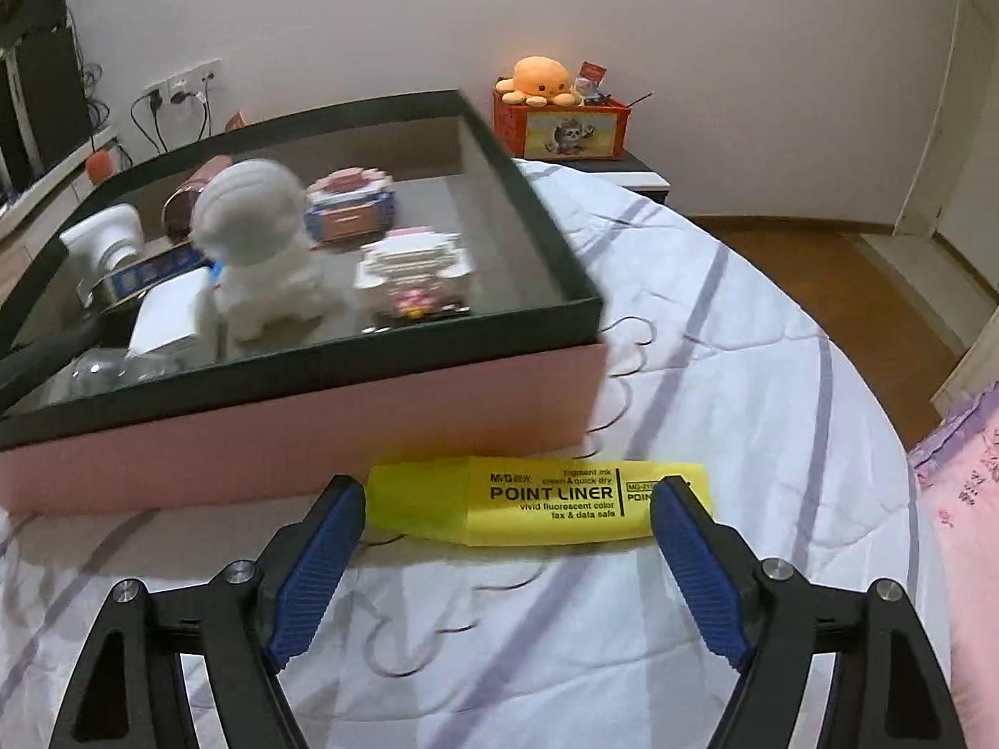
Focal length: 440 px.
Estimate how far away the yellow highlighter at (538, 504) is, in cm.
12.7
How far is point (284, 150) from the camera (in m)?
0.244
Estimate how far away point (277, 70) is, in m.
0.835
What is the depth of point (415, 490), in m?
0.118
